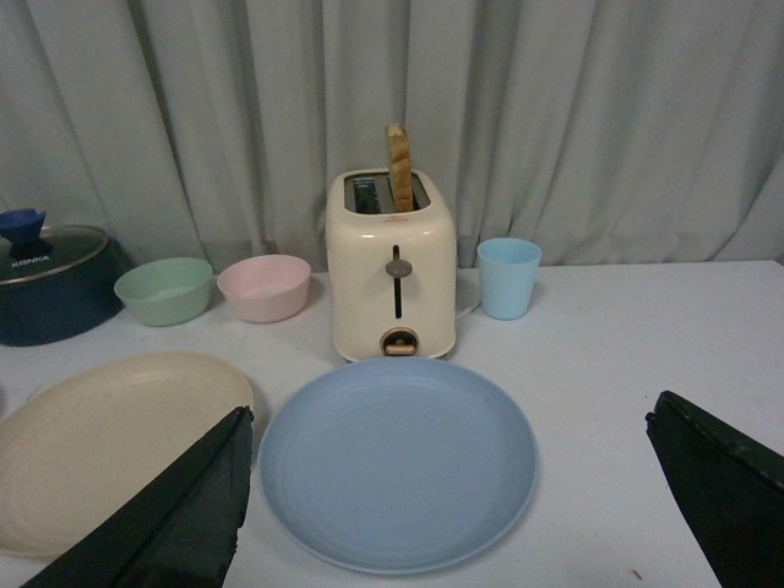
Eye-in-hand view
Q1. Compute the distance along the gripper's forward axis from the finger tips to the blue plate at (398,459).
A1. 213 mm

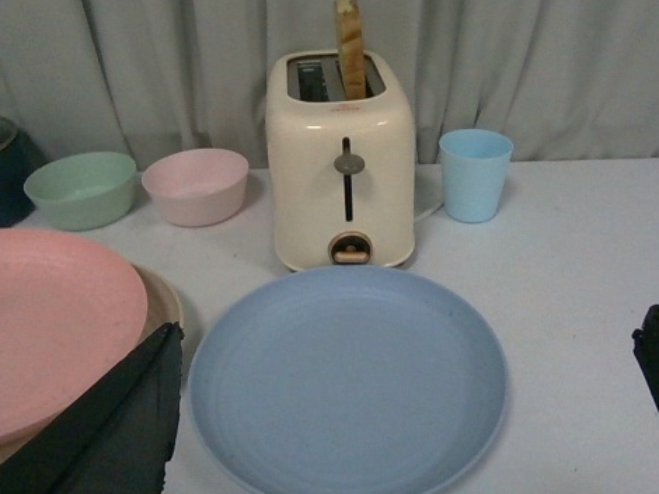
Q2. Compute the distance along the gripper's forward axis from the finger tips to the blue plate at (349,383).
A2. 213 mm

